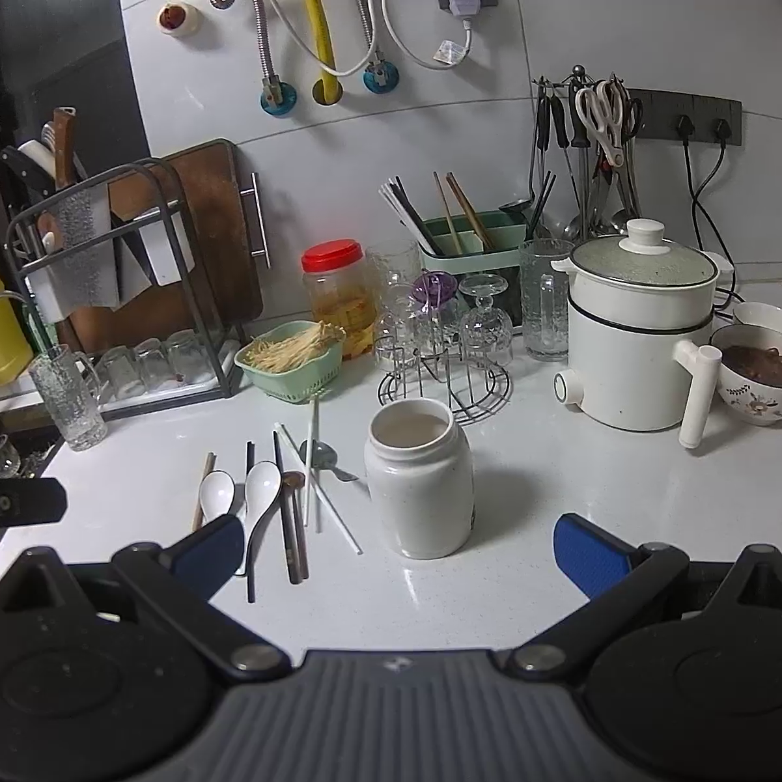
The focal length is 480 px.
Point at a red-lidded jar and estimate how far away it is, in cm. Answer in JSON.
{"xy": [339, 292], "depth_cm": 68.1}
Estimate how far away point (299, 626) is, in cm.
36.1
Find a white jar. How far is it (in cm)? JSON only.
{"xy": [415, 454], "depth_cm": 34.1}
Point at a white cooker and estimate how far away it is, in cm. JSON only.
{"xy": [643, 365], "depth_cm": 43.7}
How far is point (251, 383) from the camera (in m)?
0.712
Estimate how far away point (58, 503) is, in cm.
16.0
